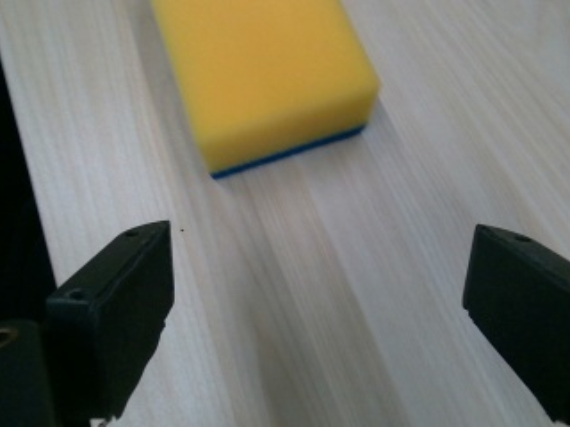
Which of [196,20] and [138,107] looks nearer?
[196,20]

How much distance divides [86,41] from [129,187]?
0.08m

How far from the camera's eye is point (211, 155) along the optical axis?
5.59 inches

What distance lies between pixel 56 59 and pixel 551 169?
22.7 centimetres

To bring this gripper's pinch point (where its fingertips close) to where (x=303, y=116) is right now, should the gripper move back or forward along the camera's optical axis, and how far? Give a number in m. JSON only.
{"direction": "forward", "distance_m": 0.025}

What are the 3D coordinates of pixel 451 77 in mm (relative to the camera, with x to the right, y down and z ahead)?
(75, -62, 176)

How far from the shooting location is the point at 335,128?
6.11 inches

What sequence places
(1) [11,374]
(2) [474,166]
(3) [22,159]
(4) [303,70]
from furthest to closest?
(3) [22,159]
(2) [474,166]
(4) [303,70]
(1) [11,374]

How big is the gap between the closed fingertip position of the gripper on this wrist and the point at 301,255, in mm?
44

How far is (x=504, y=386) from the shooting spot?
14.2 cm

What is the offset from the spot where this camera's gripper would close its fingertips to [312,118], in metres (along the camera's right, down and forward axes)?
(0.002, -0.041, 0.029)

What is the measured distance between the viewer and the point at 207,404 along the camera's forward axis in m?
0.14

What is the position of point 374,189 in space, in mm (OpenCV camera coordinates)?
(37, -10, 162)

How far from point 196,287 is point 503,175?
13.5 centimetres

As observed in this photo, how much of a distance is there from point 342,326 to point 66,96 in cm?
15.7

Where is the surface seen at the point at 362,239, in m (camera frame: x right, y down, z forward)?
(0.031, 0.010, 0.156)

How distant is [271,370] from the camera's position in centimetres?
14.4

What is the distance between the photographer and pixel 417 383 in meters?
0.14

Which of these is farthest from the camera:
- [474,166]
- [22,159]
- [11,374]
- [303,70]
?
[22,159]

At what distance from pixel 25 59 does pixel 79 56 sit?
2.5cm

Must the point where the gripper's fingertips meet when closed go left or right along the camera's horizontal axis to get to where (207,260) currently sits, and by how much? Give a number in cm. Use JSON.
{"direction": "left", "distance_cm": 3.9}

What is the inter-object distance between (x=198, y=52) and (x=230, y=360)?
114mm

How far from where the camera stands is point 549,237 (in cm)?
15.6

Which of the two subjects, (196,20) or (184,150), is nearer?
(196,20)

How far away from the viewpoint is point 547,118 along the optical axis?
0.558ft

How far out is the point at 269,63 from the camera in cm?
13.8
